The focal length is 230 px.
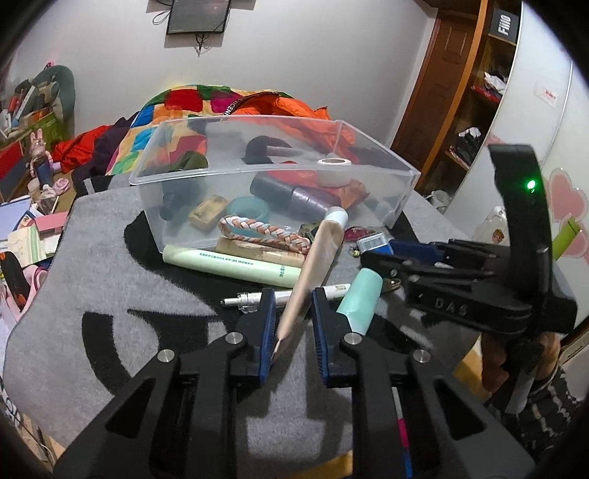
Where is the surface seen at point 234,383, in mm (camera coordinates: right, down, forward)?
(-20, 47, 60)

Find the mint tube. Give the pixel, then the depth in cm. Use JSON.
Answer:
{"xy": [359, 304], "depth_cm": 13.8}

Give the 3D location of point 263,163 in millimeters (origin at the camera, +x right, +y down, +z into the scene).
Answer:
(-45, -107, 309)

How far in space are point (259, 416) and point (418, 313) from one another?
0.482ft

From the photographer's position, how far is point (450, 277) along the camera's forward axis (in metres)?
0.118

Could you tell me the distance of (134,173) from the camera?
0.396 feet

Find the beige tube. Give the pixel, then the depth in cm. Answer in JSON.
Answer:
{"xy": [316, 264], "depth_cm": 15.7}

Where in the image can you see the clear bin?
(401, 177)

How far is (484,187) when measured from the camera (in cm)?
92.9

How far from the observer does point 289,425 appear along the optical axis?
0.301 feet

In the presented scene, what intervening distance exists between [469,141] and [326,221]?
1544 millimetres

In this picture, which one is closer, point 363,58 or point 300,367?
point 300,367

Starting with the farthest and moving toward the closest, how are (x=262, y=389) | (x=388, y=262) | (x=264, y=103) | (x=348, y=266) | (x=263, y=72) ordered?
(x=263, y=72) > (x=264, y=103) > (x=348, y=266) > (x=388, y=262) > (x=262, y=389)

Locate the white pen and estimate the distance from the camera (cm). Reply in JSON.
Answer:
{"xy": [281, 298], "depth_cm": 14.9}

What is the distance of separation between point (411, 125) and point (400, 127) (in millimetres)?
170

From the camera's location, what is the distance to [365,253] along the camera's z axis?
0.184 metres

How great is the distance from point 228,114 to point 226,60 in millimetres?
1178

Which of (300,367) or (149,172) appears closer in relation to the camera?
(300,367)

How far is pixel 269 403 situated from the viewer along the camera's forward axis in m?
0.100

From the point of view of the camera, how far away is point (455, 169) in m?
1.295

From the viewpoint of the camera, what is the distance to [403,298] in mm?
175
